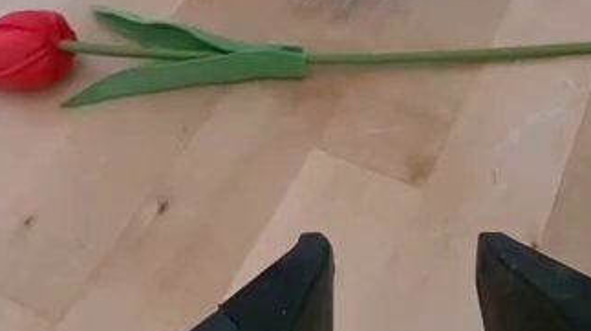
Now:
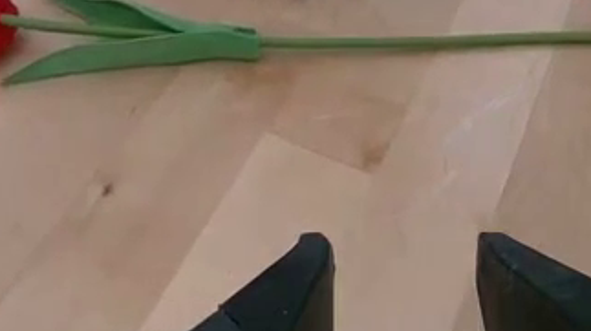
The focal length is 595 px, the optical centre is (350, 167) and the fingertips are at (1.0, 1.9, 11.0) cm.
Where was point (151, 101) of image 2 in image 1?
[202, 120]
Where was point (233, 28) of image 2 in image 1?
[280, 47]
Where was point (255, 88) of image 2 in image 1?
[302, 105]
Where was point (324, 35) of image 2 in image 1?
[369, 51]
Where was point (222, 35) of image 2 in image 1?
[270, 54]
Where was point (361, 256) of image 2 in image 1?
[408, 271]
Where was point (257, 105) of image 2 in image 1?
[305, 121]
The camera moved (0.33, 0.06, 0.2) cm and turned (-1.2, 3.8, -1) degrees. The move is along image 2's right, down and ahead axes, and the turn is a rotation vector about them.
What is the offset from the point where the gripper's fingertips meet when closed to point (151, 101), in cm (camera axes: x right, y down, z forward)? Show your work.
In image 1: (202, 120)
Lens distortion: small
Corrected for the turn = (202, 120) rotated by (1.2, -3.8, 1) degrees = (160, 103)
Shift in x = 160 - 151 = 9 px, too small to triangulate
Depth: about 23.9 cm
Right of the camera = (x - centre x) * depth / focal length = (151 - 350) * 23.9 / 595 = -8.0 cm
Down from the camera = (y - centre y) * depth / focal length = (101 - 167) * 23.9 / 595 = -2.7 cm
Offset = (right, down, depth) - fingertips = (-8.0, -2.7, 23.9) - (1.0, 1.9, 11.0) = (-9.0, -4.6, 12.9) cm
If I closed now, would that point be between the fingertips? no
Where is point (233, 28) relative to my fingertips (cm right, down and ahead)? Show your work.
In image 1: (280, 47)
Lens distortion: small
Corrected for the turn = (280, 47) rotated by (1.2, -3.8, 1) degrees = (241, 31)
Shift in x = 241 - 233 = 8 px, too small to triangulate
Depth: about 24.8 cm
Right of the camera = (x - centre x) * depth / focal length = (233 - 350) * 24.8 / 595 = -4.9 cm
Down from the camera = (y - centre y) * depth / focal length = (28 - 167) * 24.8 / 595 = -5.8 cm
Offset = (right, down, depth) - fingertips = (-4.9, -5.8, 24.8) - (1.0, 1.9, 11.0) = (-5.9, -7.7, 13.8) cm
If I closed now, would that point be between the fingertips? no
